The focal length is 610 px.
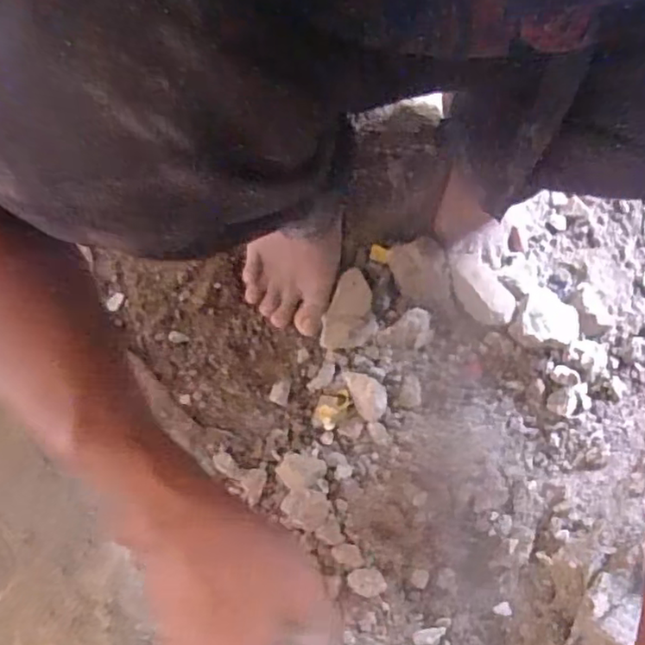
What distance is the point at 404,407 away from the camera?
1.937 ft

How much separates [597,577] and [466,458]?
164mm

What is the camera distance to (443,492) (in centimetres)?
56.0

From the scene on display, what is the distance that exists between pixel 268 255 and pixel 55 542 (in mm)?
339

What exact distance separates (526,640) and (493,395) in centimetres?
23.4

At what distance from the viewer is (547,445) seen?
0.580m

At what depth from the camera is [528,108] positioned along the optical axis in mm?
438

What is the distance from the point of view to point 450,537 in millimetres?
542

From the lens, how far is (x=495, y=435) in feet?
1.970

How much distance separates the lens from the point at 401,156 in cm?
64.3

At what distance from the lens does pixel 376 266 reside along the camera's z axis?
25.40 inches

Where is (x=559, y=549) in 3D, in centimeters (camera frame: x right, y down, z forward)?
(21.4, 20.5, 50.8)

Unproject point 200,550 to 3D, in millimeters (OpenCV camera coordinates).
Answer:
(-52, 102, 261)

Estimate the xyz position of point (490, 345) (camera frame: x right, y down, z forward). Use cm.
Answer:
(17.6, 2.8, 61.7)

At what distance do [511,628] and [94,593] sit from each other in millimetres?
376

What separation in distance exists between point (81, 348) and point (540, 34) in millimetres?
284

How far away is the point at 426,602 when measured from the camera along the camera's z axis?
526 millimetres

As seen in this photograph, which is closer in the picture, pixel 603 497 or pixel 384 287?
pixel 603 497

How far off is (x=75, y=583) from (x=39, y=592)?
0.108ft
